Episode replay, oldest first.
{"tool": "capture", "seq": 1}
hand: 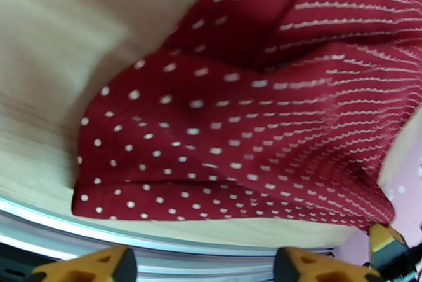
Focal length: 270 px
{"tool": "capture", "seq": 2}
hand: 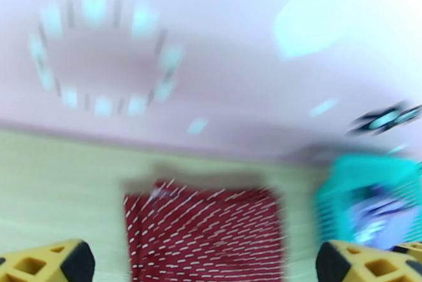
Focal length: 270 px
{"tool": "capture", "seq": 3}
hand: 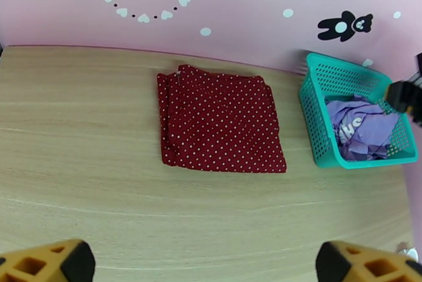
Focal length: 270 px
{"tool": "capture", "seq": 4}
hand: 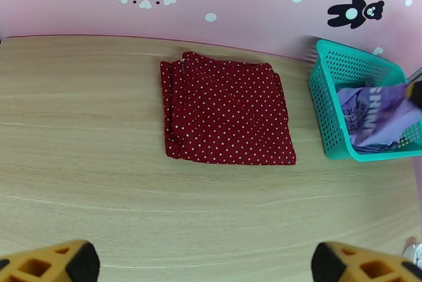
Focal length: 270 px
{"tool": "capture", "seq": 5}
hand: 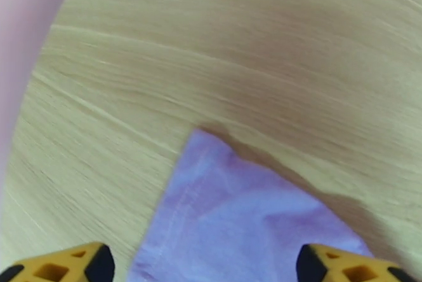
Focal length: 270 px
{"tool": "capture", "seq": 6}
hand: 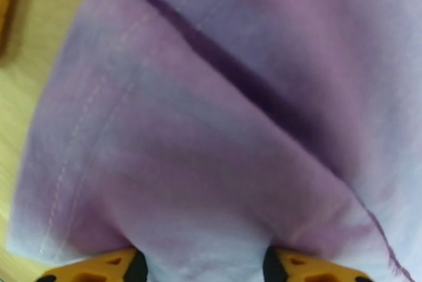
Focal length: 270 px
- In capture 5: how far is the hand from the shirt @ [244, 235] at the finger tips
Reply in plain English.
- The shirt @ [244, 235] lies roughly 6.1 cm from the fingertips.
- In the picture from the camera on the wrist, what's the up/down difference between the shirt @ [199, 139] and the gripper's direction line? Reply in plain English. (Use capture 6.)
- The end-effector-frame vertical offset from the gripper line to the shirt @ [199, 139] comes out to 4.9 cm up.
